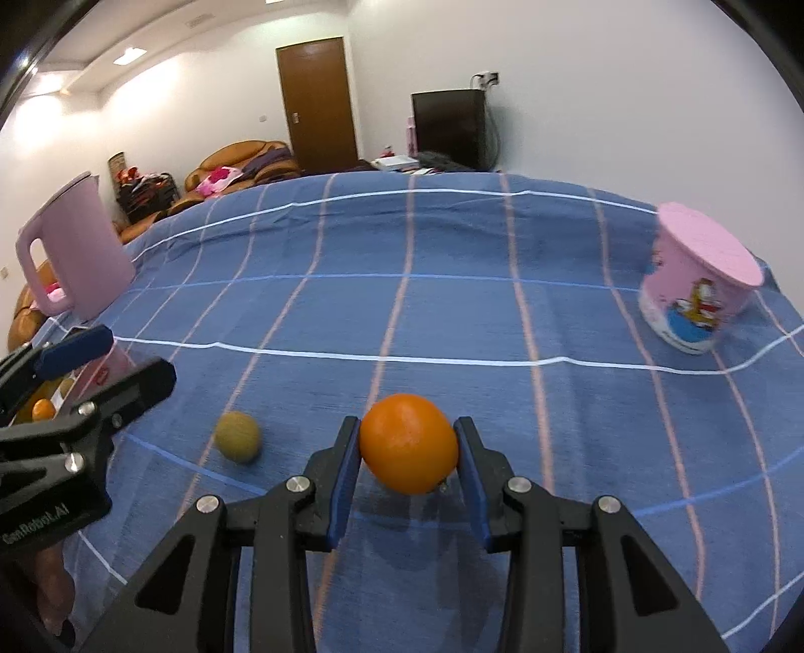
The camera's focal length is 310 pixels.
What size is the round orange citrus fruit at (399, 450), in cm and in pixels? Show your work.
Actual size ≈ 3.3 cm
Opposite edges: (374, 474), (441, 412)
Size in the image = √((441 − 374)² + (474 − 412)²) = 91 px
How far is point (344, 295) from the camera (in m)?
0.23
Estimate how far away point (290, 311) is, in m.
0.23
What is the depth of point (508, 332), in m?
0.19
